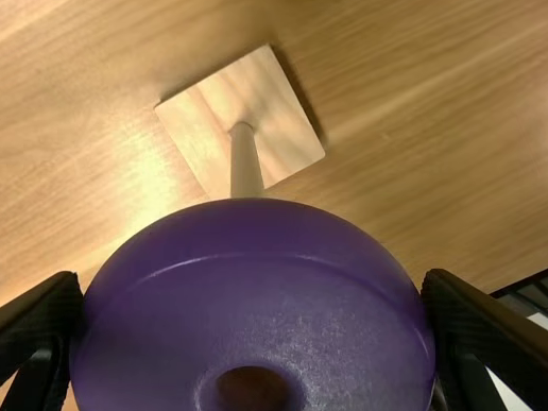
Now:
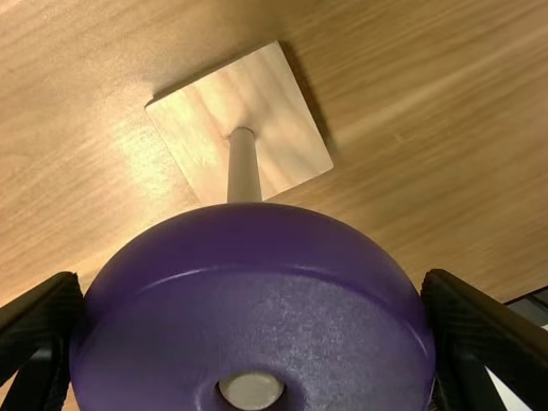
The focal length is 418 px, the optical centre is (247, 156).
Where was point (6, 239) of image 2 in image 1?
[24, 229]
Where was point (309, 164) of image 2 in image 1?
[304, 154]
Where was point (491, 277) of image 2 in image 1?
[474, 269]
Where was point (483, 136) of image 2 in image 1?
[462, 135]
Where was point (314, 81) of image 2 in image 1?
[310, 84]
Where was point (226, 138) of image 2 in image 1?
[228, 133]
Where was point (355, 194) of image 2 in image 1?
[347, 189]
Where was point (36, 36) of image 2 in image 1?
[63, 41]
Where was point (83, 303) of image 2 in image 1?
on the gripper
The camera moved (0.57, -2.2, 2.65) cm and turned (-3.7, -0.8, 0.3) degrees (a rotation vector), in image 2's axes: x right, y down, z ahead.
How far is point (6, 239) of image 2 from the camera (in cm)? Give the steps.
In image 1: (24, 229)
Lens distortion: small
Without the rotation = (24, 229) rotated by (3.7, 0.8, -0.3) degrees = (34, 202)
Parallax in y = 202 - 239 = -37 px
Pixels from centre = 202 - 156 = 46 px
Depth = (focal length * move down - pixels from centre * move ahead) / parallax = (418 * (-2.2) - 46 * 2.65) / (-37) = (-919.6 - 121.9) / (-37) = -1041.5 / (-37) = 28.1 cm
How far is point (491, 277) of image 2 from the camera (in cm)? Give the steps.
In image 1: (474, 269)
Lens distortion: small
Without the rotation = (474, 269) rotated by (3.7, 0.8, -0.3) degrees = (479, 240)
Parallax in y = 240 - 277 = -37 px
Pixels from centre = 240 - 156 = 84 px
Depth = (focal length * move down - pixels from centre * move ahead) / parallax = (418 * (-2.2) - 84 * 2.65) / (-37) = (-919.6 - 222.6) / (-37) = -1142.2 / (-37) = 30.9 cm
